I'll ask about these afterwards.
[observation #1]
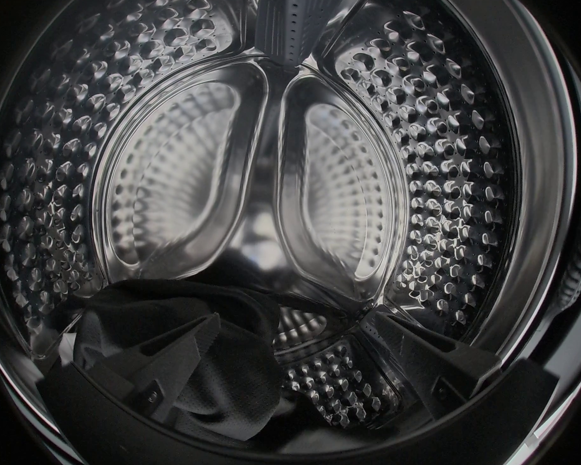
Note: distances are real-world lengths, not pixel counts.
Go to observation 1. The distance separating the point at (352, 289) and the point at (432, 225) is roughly 16.9cm.
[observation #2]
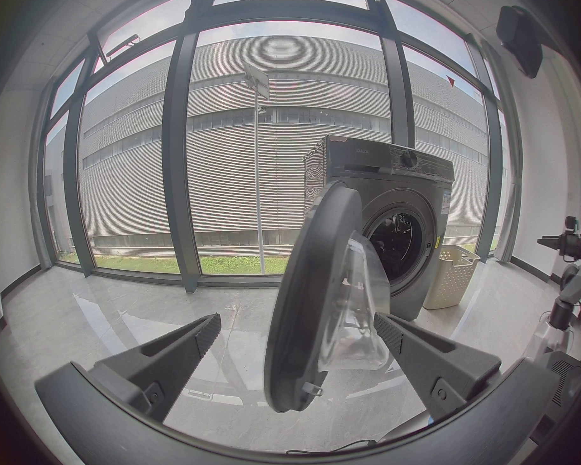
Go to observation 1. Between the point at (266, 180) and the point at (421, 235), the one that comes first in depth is the point at (266, 180).
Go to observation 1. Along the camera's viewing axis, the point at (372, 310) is 27.2cm out.
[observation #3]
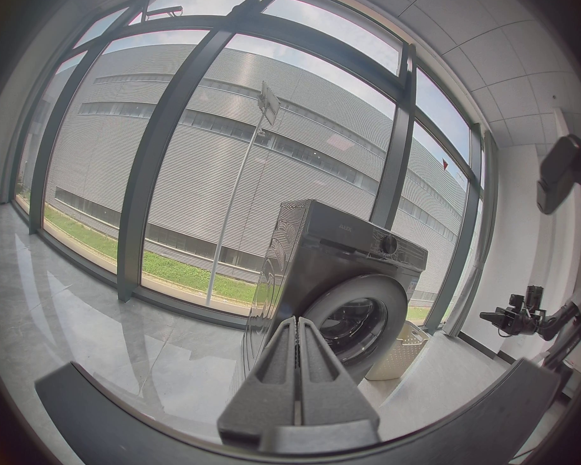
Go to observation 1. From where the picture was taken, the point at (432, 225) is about 19.9cm away.
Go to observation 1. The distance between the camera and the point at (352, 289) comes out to 27.2cm.
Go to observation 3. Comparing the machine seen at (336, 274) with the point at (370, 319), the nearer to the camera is the machine seen at (336, 274).
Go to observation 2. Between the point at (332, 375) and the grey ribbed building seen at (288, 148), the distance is 120.8cm.
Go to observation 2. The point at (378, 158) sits 45.2cm from the camera.
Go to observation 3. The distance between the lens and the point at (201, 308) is 96.0cm.
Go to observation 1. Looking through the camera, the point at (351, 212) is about 24.7cm away.
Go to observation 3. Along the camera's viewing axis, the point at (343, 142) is 101.3cm out.
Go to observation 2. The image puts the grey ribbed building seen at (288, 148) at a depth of 97.0cm.
